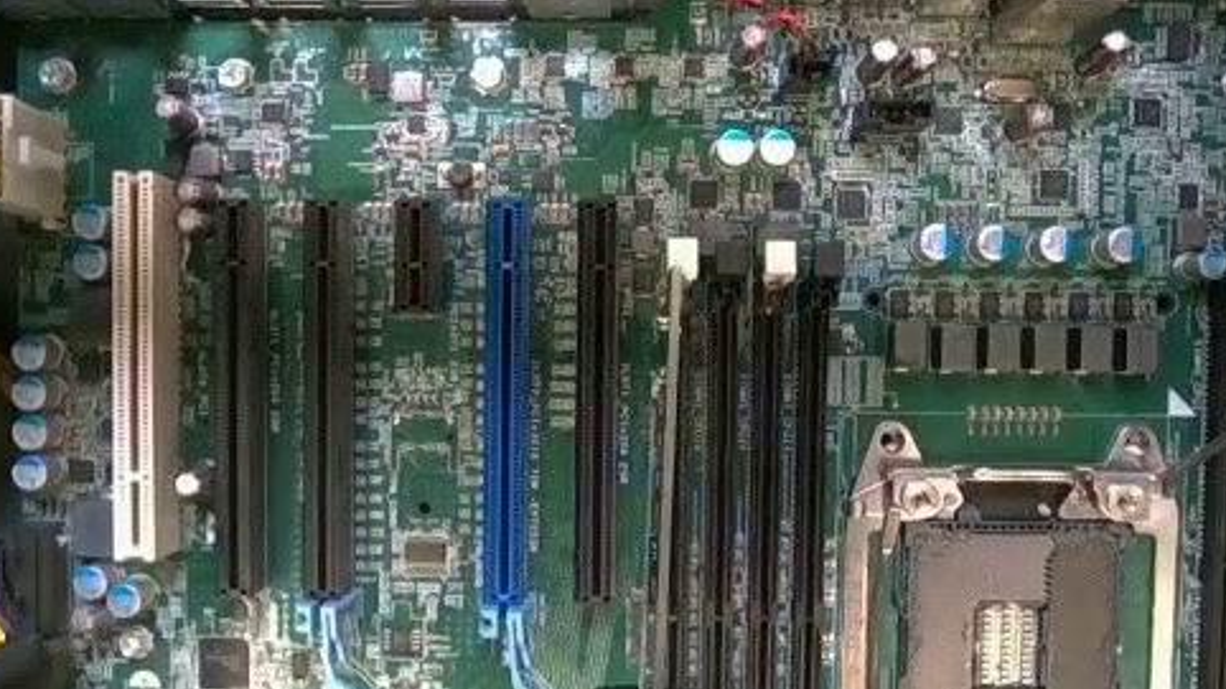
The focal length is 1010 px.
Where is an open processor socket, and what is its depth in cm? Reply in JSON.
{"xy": [1008, 634], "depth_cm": 22.9}
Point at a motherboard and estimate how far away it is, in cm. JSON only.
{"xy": [423, 456], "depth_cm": 23.3}
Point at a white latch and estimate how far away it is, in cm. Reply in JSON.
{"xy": [680, 263], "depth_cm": 21.2}
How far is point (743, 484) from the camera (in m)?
0.229
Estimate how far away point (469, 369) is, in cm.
23.2
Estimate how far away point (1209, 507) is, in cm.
22.8
